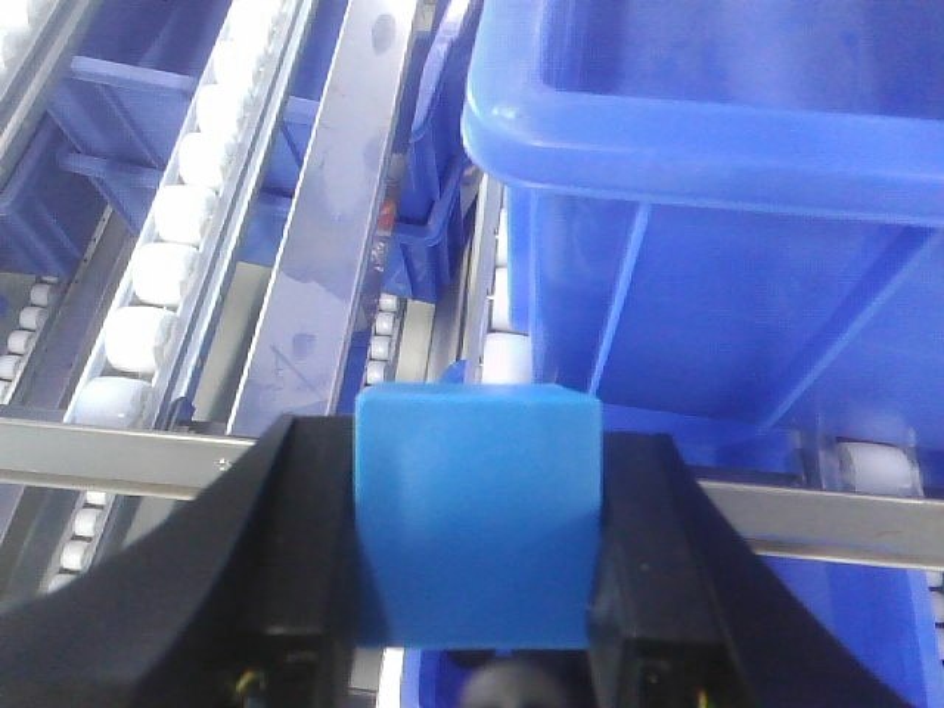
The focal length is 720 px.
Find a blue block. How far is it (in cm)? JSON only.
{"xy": [477, 480], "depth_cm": 9.9}
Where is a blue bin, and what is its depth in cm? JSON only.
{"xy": [719, 168], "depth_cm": 15.7}
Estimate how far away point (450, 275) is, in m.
1.006
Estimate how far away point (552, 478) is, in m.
0.099
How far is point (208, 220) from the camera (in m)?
0.384
